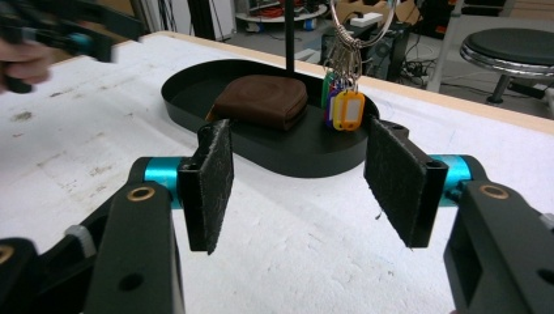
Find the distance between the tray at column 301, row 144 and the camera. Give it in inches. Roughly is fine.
Roughly 12 in.
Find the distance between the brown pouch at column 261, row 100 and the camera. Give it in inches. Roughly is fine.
Roughly 13 in.
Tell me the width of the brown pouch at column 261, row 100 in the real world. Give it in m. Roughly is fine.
It measures about 0.11 m.
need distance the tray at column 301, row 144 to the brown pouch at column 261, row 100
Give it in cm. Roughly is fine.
It comes to 8 cm.
